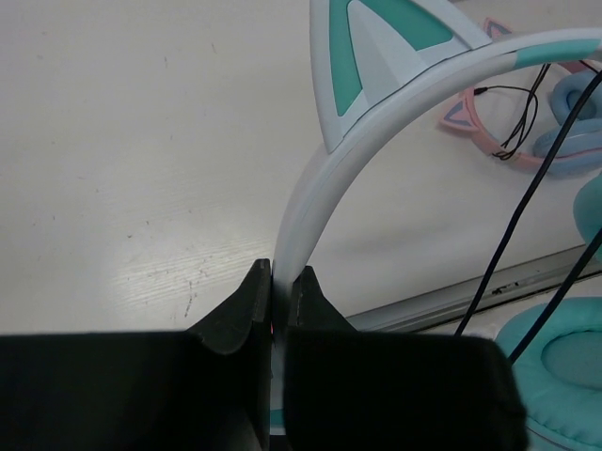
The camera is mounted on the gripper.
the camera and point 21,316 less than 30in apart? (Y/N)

Y

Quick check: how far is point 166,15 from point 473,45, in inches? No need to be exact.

20

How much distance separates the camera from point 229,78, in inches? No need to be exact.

19

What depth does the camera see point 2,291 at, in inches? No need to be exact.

16

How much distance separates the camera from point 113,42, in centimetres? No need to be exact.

47

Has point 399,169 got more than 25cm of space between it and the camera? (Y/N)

Y

